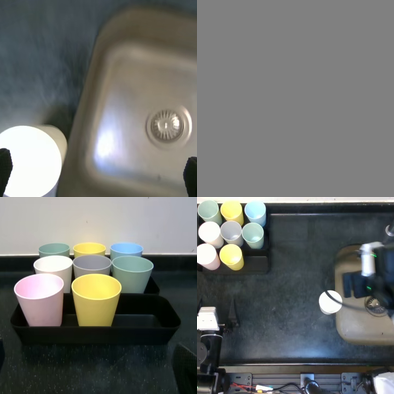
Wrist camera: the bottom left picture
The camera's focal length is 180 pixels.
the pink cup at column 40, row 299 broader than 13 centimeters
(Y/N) N.
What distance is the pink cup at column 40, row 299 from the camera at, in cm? The depth is 23.7 centimeters.
